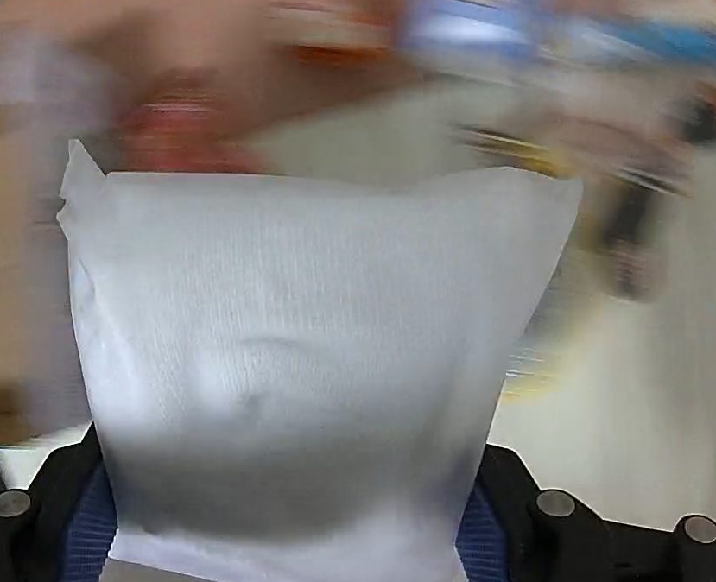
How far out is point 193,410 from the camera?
8.6 centimetres

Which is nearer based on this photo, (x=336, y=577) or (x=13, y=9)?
(x=336, y=577)

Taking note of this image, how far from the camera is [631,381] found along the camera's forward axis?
263 mm

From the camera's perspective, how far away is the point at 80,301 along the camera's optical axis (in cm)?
8.9

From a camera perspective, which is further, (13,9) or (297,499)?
(13,9)

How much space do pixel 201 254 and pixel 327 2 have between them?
274 mm

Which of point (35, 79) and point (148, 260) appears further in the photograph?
point (35, 79)

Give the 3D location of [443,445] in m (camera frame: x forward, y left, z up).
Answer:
(0.087, -0.015, -0.026)

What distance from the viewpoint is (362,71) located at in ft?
0.963

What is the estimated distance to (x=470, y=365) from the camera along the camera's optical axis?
8.6 centimetres

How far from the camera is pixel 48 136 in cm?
26.1

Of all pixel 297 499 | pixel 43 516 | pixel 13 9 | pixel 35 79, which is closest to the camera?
pixel 43 516

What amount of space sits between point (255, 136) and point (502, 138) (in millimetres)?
144

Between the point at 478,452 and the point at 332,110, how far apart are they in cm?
24.9

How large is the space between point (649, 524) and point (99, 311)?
308 millimetres

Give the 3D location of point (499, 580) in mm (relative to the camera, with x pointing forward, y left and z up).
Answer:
(69, -22, -43)

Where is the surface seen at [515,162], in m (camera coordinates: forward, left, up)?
(0.277, -0.087, 0.068)

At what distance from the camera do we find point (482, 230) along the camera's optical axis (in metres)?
0.088

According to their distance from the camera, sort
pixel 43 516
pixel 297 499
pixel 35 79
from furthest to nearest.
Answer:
pixel 35 79
pixel 297 499
pixel 43 516

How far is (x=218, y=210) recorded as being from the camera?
3.47 inches

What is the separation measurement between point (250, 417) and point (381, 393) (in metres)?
0.022

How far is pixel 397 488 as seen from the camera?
8.8cm

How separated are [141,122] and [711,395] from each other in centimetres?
37.1
